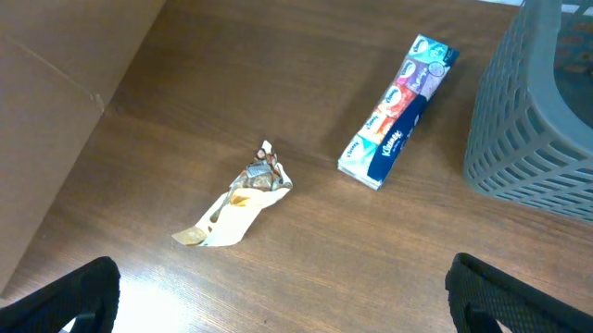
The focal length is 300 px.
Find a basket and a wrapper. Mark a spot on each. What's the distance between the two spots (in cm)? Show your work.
Basket: pixel (528, 166), depth: about 29.2 cm
Wrapper: pixel (262, 184), depth: about 45.0 cm
Difference across the image: about 28.0 cm
Depth difference = 45.0 - 29.2 = 15.8 cm
Distance = sqrt(difference across the image^2 + depth difference^2) = sqrt(28.0^2 + 15.8^2) = 32.2 cm
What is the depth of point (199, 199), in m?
0.529
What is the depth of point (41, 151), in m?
0.519
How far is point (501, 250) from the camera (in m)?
0.441
